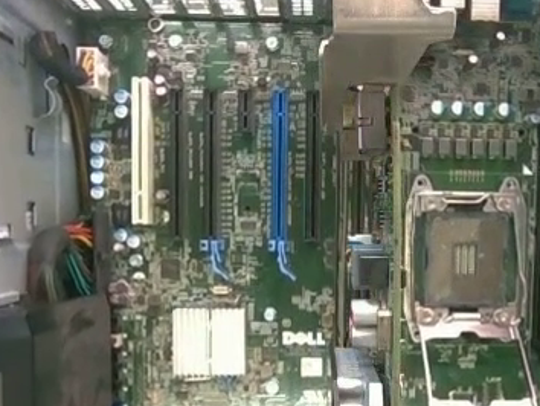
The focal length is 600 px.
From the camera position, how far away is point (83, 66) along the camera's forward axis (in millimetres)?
358

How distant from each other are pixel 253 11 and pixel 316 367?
0.712 feet

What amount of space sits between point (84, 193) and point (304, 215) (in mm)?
133

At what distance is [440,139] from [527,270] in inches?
3.88

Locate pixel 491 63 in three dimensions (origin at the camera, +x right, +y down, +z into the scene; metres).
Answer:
(0.137, -0.086, 0.370)

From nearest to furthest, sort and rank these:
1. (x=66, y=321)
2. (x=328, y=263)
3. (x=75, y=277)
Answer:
(x=66, y=321) < (x=75, y=277) < (x=328, y=263)

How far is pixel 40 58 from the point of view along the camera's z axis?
1.057 feet

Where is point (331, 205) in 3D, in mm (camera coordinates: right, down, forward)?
(38, 2, 370)

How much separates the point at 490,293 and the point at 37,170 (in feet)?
0.89

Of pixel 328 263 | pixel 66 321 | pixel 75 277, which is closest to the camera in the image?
pixel 66 321

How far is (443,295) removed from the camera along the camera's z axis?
0.36m

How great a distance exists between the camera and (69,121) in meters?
0.37

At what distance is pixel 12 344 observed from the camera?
255mm

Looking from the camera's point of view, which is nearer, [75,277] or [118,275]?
[75,277]

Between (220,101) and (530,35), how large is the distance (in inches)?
7.67

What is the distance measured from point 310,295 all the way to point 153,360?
106 millimetres

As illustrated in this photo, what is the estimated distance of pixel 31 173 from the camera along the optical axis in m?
0.33

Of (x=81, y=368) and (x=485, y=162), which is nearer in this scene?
(x=81, y=368)

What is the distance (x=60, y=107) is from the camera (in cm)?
34.5

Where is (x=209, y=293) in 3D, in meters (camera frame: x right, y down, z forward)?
(-0.037, 0.056, 0.373)

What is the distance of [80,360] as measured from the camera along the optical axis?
1.016 ft

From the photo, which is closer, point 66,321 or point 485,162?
point 66,321

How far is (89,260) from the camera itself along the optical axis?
0.35m
